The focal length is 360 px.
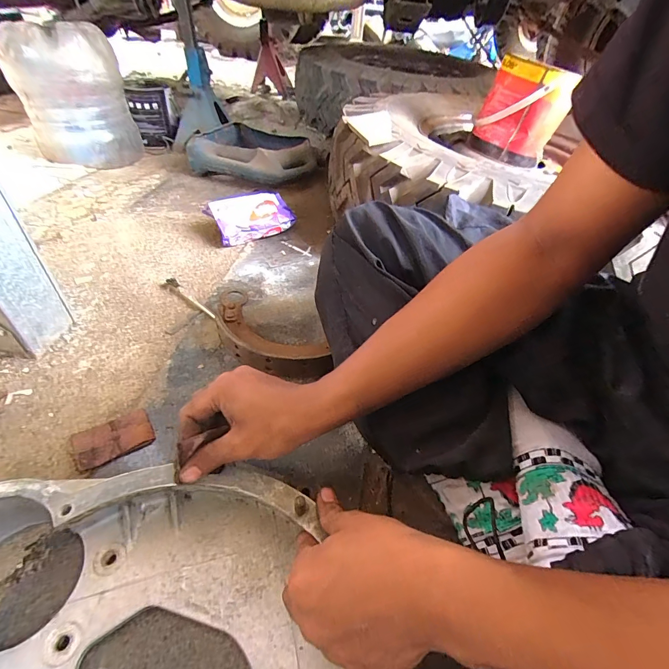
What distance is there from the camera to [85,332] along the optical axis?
50.9cm

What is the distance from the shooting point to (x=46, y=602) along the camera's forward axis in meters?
0.30

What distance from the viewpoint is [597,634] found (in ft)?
0.54

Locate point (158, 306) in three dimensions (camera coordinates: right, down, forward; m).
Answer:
(-0.282, -0.045, 0.572)

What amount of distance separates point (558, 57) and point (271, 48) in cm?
130.3

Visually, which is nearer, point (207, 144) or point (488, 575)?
point (488, 575)

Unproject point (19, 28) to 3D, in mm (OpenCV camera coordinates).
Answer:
(-623, -606, 708)

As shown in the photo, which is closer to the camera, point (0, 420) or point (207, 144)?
point (0, 420)

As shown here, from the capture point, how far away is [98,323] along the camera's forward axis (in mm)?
525

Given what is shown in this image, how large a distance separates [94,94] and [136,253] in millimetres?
472

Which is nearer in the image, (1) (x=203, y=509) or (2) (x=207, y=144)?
(1) (x=203, y=509)

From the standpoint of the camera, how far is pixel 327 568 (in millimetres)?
224

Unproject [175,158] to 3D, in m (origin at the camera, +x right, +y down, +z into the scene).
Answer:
(-0.449, -0.495, 1.008)

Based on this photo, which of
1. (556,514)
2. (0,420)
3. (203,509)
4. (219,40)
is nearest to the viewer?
(556,514)

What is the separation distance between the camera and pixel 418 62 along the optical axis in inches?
56.51

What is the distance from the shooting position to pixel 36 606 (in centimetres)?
30.1

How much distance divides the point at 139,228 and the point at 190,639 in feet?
2.31

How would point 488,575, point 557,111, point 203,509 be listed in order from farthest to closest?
1. point 557,111
2. point 203,509
3. point 488,575

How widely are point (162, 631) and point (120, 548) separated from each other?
80mm

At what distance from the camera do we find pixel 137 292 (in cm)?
58.9

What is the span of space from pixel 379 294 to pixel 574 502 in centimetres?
24.6

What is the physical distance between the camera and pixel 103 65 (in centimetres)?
82.6

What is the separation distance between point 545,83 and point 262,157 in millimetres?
586
